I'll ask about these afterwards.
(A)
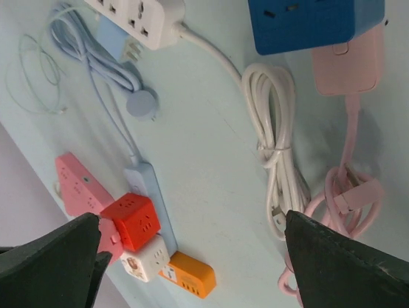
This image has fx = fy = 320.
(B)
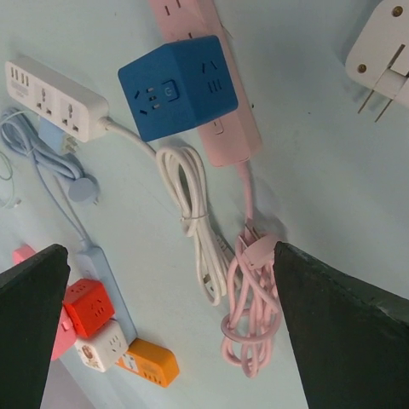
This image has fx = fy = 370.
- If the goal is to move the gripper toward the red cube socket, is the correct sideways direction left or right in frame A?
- left
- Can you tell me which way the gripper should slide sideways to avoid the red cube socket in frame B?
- right
